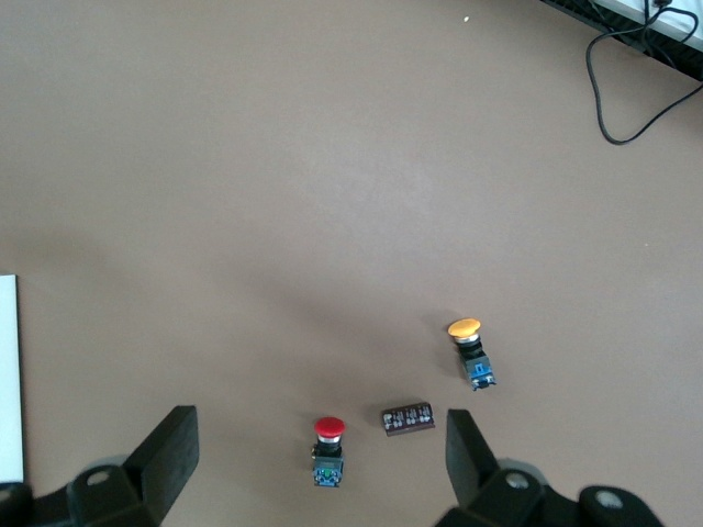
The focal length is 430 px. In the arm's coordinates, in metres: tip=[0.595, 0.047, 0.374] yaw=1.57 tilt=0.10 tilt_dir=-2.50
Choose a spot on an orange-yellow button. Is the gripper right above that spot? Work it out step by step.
Orange-yellow button: pixel (465, 328)
Spot straight below the gripper: (360, 300)
Offset right in the image: about 0.124 m
Offset up in the image: about -0.030 m
Image right, in the arm's axes = (cos(yaw), sin(yaw)) = (cos(1.57), sin(1.57)) = (0.001, 1.000)
Image up, in the arm's axes = (-sin(yaw), cos(yaw)) = (-1.000, 0.001)
Move = offset right * image right + offset up * image up = 0.124 * (0.001, 1.000) + (-0.030) * (-1.000, 0.001) = (0.030, 0.124) m
Target = tip + move = (0.595, 0.047) + (0.030, 0.124) = (0.625, 0.171) m
Length of the move = sqrt(0.030^2 + 0.124^2) = 0.128 m
Lined up (within 0.02 m)? 0.128 >= 0.02, so no
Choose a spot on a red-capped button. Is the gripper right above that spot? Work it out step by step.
Red-capped button: pixel (331, 427)
Spot straight below the gripper: (360, 300)
Offset right in the image: about -0.039 m
Offset up in the image: about -0.157 m
Image right, in the arm's axes = (cos(yaw), sin(yaw)) = (cos(1.57), sin(1.57)) = (0.001, 1.000)
Image up, in the arm's axes = (-sin(yaw), cos(yaw)) = (-1.000, 0.001)
Move = offset right * image right + offset up * image up = -0.039 * (0.001, 1.000) + (-0.157) * (-1.000, 0.001) = (0.157, -0.039) m
Target = tip + move = (0.595, 0.047) + (0.157, -0.039) = (0.752, 0.008) m
Length of the move = sqrt(0.157^2 + (-0.039)^2) = 0.162 m
Lined up (within 0.02 m)? 0.162 >= 0.02, so no
